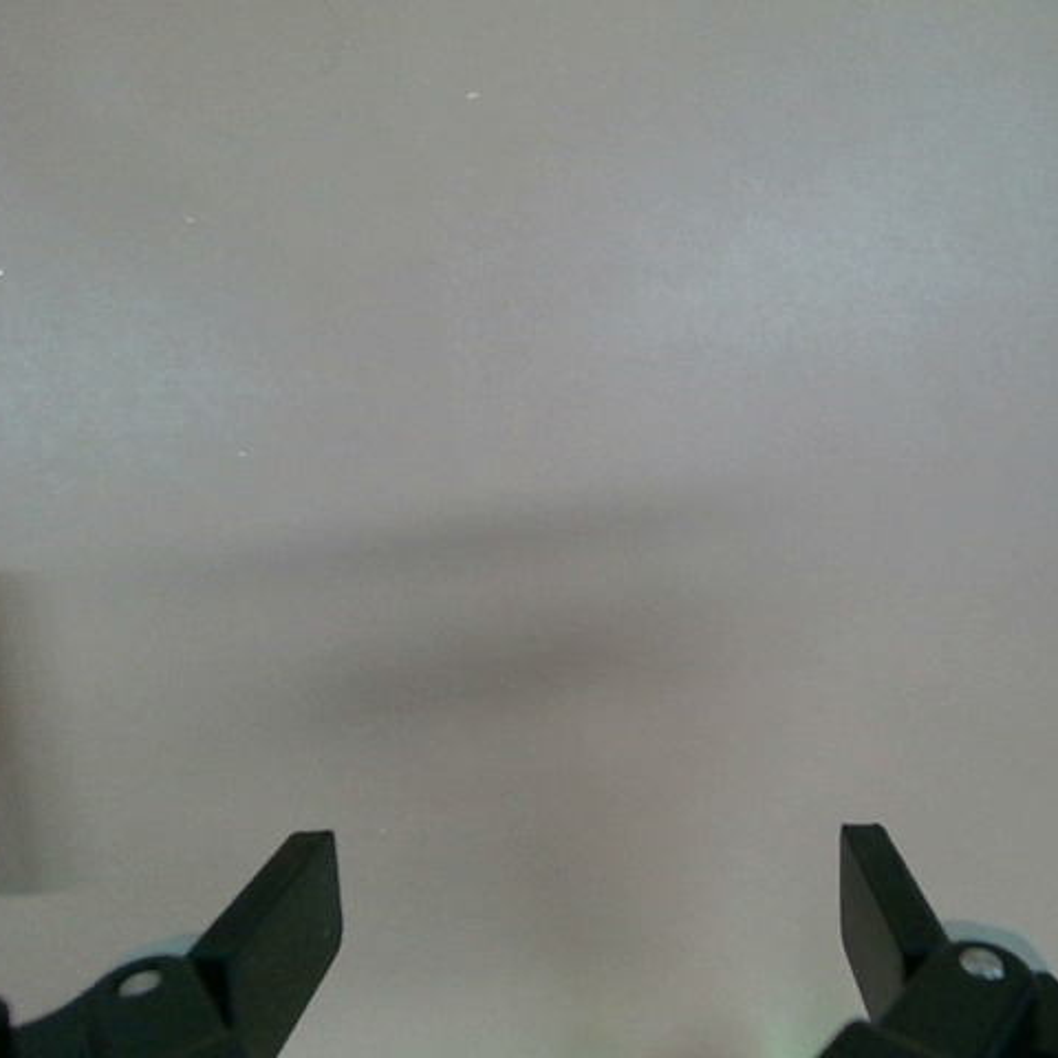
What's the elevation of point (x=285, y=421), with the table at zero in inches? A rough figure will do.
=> approx. 0 inches
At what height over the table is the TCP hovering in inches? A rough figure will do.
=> approx. 16 inches
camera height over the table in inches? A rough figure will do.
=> approx. 22 inches
